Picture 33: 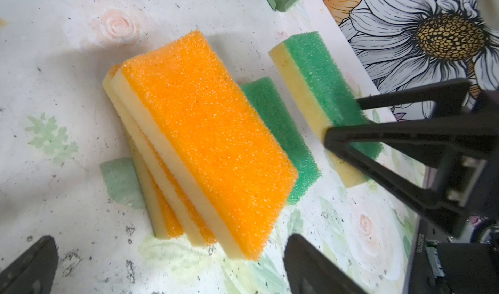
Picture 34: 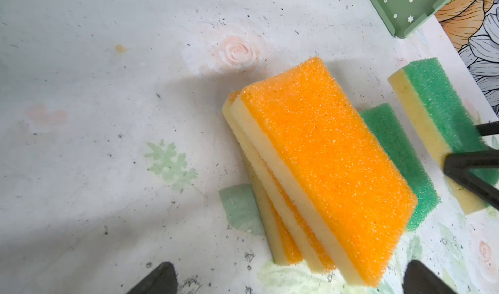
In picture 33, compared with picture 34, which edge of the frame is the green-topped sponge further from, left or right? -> Right
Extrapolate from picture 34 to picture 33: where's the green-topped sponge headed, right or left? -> Left
